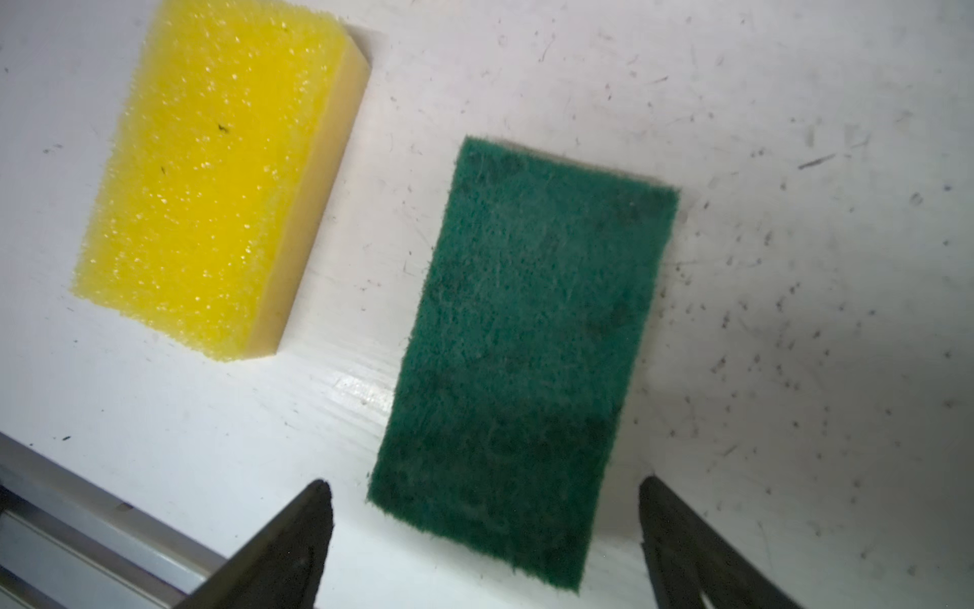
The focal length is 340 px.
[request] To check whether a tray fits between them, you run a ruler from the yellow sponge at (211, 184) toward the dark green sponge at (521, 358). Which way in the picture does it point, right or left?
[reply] right
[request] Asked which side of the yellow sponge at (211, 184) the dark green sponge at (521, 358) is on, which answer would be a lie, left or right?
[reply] left
